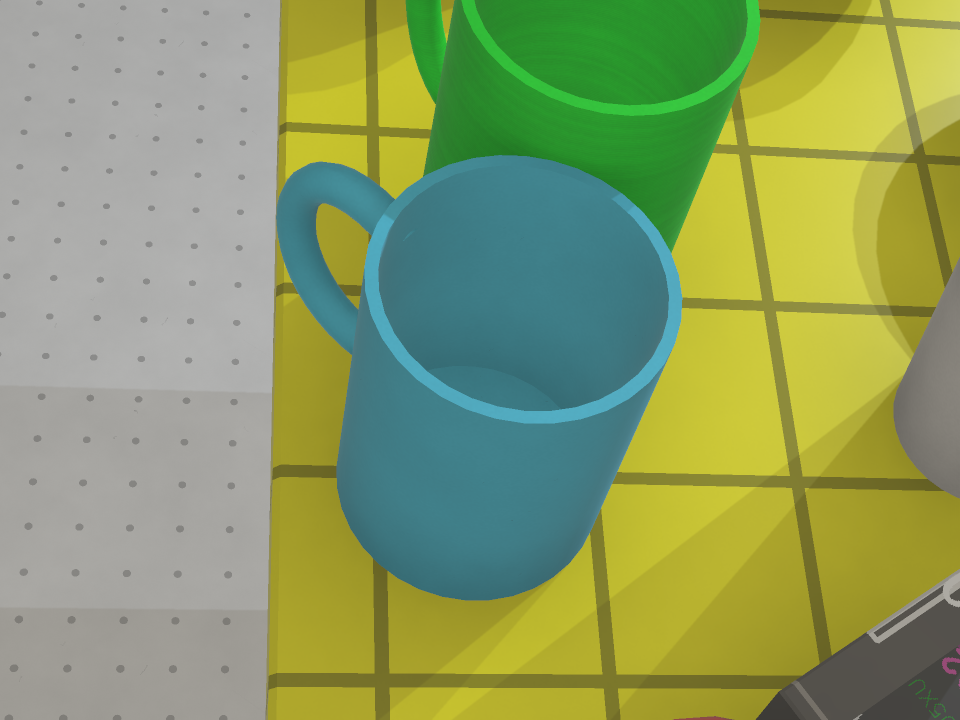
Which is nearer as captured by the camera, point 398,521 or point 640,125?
point 640,125

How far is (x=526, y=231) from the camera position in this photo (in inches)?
15.88

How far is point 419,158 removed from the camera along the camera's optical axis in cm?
49.7

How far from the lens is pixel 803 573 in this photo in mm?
443

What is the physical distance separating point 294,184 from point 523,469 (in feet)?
0.302

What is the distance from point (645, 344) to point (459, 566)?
72mm

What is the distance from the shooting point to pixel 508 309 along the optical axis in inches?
17.02

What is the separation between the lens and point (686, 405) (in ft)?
1.527

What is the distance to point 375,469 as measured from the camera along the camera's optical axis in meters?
0.394

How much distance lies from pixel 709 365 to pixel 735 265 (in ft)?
0.120

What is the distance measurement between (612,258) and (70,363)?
981 mm

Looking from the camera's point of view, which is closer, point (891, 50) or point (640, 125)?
point (640, 125)

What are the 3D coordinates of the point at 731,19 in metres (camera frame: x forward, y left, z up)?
(0.403, -0.060, 0.082)

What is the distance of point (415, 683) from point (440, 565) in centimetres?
3.0

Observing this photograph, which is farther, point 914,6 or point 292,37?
point 914,6

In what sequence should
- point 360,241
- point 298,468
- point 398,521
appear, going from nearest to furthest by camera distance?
point 398,521, point 298,468, point 360,241

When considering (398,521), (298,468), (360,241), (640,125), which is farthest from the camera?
(360,241)

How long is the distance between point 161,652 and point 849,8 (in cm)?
80.3

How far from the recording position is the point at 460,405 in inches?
13.68

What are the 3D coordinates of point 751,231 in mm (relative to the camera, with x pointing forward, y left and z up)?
(500, -81, 38)

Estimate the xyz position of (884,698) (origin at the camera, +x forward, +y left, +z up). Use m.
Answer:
(0.386, -0.093, -0.078)

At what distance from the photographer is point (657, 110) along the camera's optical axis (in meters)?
0.372

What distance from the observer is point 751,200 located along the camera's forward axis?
0.506 metres
